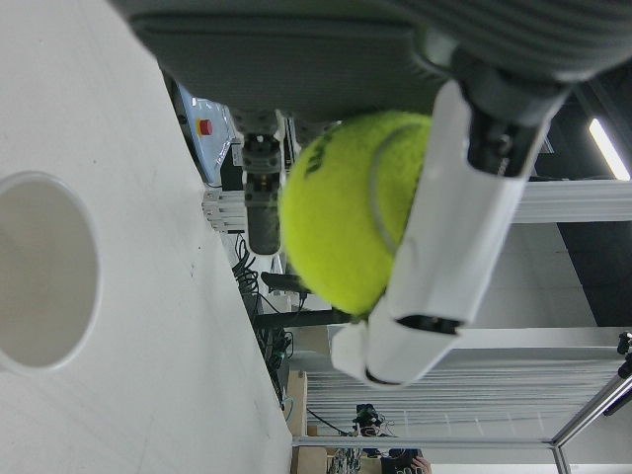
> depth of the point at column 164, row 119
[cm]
It's about 58.4 cm away.
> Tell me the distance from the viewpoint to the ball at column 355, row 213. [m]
Looks like 0.101 m.
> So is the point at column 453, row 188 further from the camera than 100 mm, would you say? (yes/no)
No
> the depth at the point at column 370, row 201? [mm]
The depth is 99 mm.
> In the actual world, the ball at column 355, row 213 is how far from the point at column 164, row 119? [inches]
Approximately 21.4 in.
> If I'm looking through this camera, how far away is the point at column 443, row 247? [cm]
The depth is 8.3 cm.
